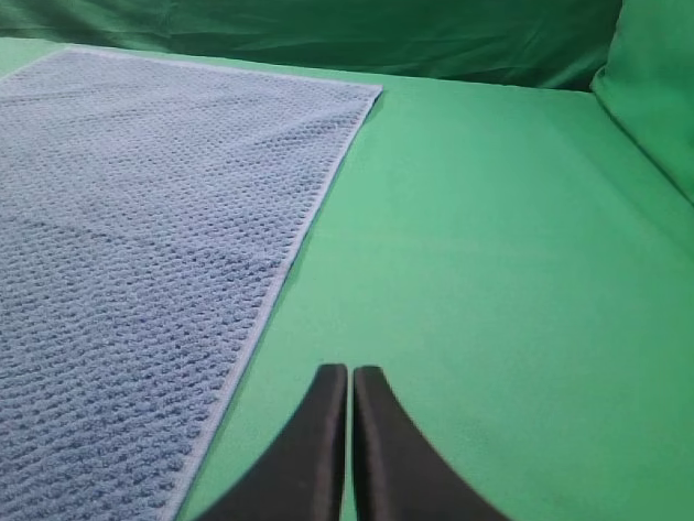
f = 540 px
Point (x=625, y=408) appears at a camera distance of 28.5 cm.
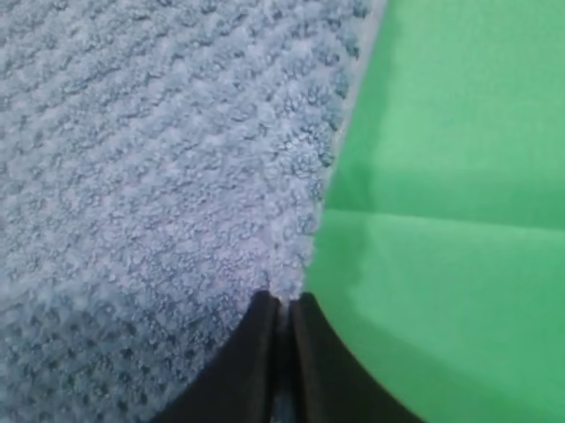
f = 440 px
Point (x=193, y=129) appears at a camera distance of 12.5 cm.
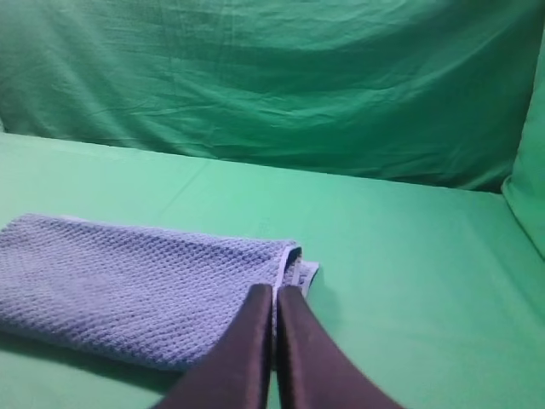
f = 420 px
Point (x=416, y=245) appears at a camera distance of 58.6 cm.
